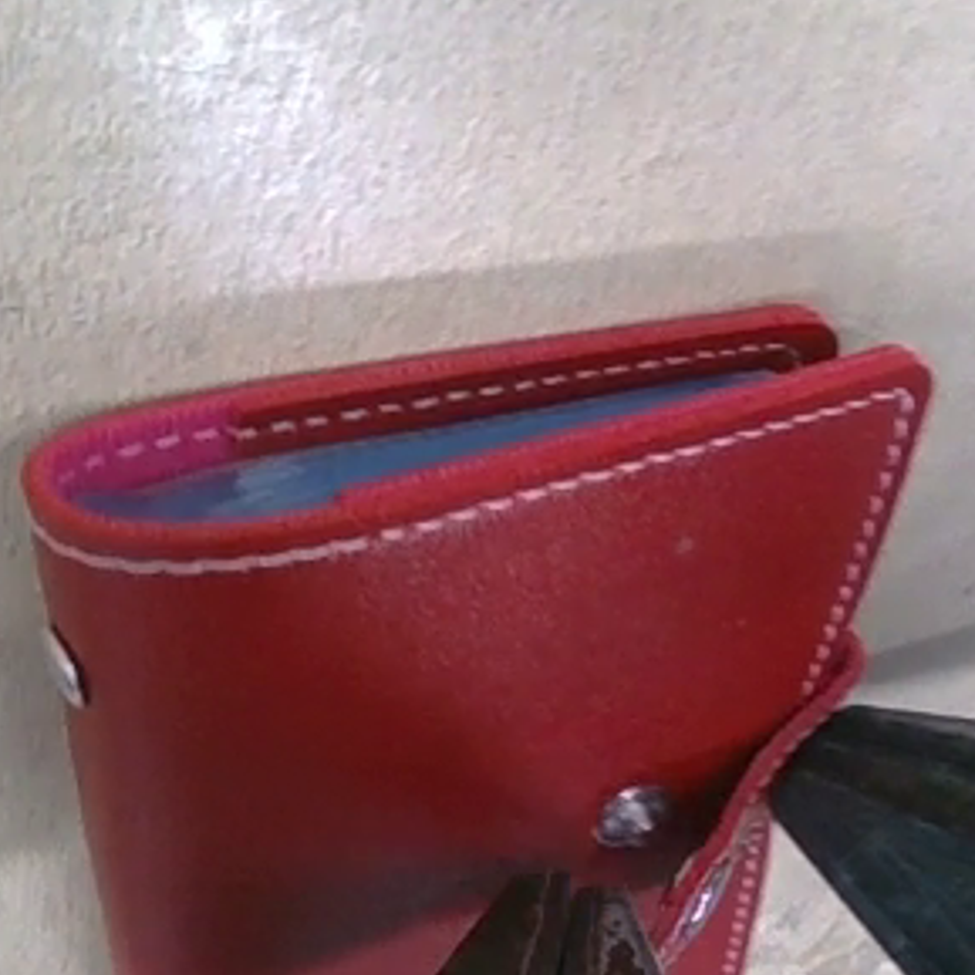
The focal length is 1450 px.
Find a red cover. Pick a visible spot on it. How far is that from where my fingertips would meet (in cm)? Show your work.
Where the fingertips would meet: at (568, 909), depth ~ 14.8 cm
Red cover: at (379, 676), depth ~ 12.1 cm
Forward = object depth - fingertip depth = 12.1 - 14.8 = -2.7 cm
Right of the fingertips ~ -1.4 cm
Down from the fingertips ~ -2.4 cm
Total distance = sqrt(forward**2 + right**2 + down**2) = sqrt((-2.7)**2 + (-1.4)**2 + (-2.4)**2) = 3.9 cm
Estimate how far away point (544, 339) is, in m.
0.125
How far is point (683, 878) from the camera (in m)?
0.165
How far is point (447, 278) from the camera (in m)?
0.117
